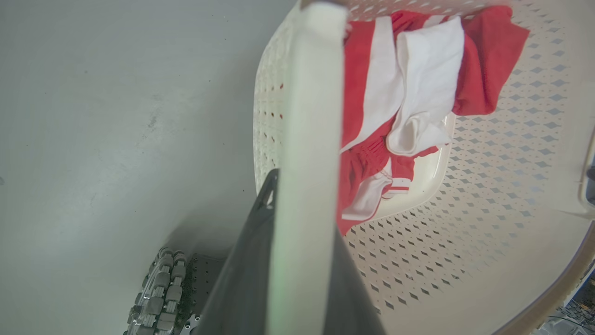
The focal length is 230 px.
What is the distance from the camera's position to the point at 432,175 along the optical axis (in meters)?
0.315

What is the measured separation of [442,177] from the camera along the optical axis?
31.1 centimetres

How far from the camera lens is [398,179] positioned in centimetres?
25.8

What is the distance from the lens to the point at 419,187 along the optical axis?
31.4 cm

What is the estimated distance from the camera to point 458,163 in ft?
0.989

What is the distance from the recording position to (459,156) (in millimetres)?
300
